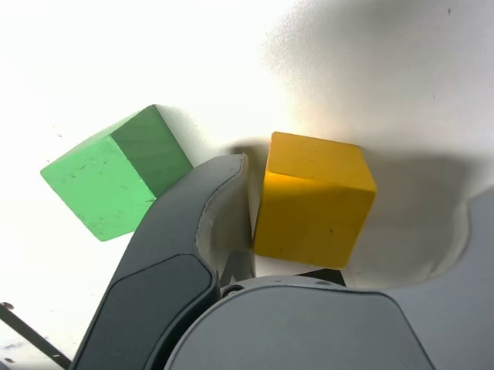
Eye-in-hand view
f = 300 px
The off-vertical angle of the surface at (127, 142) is 0°.
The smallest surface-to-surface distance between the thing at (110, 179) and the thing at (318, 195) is 37 mm.
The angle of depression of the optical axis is 58°.
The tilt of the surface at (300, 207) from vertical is 86°.
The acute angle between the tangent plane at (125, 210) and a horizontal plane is 1°.
